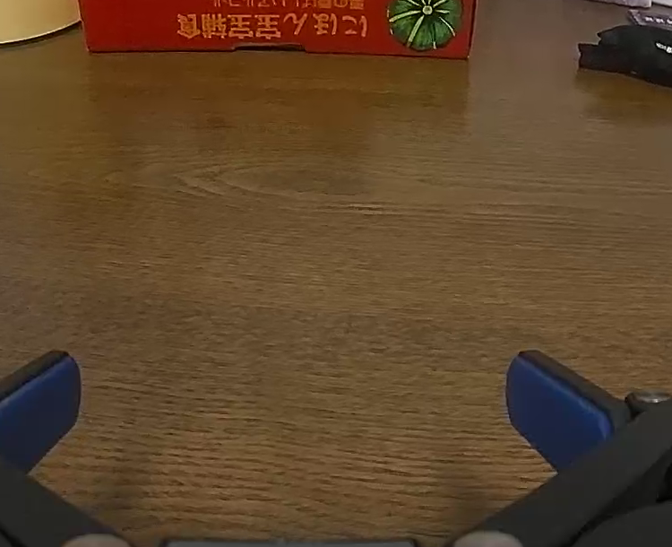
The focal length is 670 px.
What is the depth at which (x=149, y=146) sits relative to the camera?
1.315ft

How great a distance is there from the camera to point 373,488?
0.23 meters

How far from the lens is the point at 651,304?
0.29m

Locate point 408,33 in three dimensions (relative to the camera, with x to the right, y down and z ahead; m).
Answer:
(0.057, -0.184, 0.493)

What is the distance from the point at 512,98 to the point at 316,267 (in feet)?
0.75

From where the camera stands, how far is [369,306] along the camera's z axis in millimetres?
295

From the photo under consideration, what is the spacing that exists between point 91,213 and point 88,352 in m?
0.10

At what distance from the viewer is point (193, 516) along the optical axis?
0.705 ft

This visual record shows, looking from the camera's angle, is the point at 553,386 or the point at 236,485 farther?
the point at 236,485

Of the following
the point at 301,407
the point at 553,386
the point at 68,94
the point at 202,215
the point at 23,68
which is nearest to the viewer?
the point at 553,386

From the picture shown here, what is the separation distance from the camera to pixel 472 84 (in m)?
0.47

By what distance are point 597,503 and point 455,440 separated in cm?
17.7

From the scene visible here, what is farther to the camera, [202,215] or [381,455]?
[202,215]

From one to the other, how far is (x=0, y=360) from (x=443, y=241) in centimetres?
21.6

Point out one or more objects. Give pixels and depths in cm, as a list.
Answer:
- black glove (666,61): 46.3 cm
- shallow red cardboard box (280,16): 49.3 cm

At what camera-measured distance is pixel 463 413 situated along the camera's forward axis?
9.82 inches

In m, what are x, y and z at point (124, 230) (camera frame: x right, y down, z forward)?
(-0.109, -0.021, 0.335)

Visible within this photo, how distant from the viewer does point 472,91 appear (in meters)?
0.46
